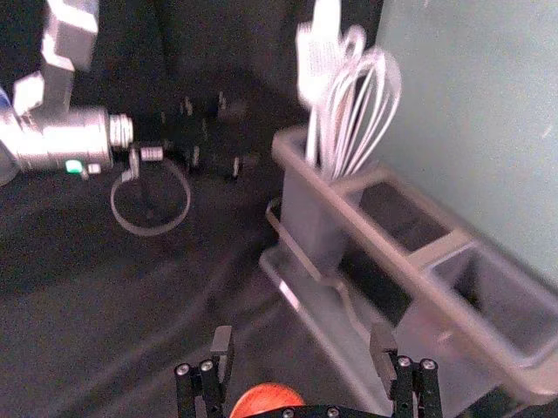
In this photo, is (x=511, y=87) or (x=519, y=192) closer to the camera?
(x=511, y=87)

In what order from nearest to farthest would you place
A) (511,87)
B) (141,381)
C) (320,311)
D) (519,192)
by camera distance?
(141,381), (320,311), (511,87), (519,192)

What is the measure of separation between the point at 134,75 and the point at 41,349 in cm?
58.8

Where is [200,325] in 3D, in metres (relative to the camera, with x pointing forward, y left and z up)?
(0.329, 0.074, -0.111)

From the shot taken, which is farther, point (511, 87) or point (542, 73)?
point (511, 87)

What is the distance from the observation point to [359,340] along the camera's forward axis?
1.064 feet

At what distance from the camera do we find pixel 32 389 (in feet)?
0.910

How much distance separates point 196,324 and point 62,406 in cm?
11.9

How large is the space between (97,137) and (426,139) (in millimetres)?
722

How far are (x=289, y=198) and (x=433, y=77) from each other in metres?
0.614

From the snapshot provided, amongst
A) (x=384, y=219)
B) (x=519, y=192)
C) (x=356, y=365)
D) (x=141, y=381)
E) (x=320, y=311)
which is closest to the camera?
(x=384, y=219)

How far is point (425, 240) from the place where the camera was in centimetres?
22.5

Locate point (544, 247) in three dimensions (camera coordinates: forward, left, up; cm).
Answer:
(67.9, -53.1, -7.6)

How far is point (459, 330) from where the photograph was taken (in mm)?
173

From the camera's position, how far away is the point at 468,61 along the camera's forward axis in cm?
67.3

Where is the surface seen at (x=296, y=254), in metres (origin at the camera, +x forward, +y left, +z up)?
(0.312, -0.017, -0.041)

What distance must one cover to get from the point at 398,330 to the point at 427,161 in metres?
0.689

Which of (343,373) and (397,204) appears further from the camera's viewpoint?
(343,373)

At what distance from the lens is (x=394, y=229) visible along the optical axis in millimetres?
236

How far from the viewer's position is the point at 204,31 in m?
0.729

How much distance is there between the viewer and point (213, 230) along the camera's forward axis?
422 mm

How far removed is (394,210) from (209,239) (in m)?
0.236

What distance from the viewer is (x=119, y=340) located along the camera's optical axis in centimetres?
31.1
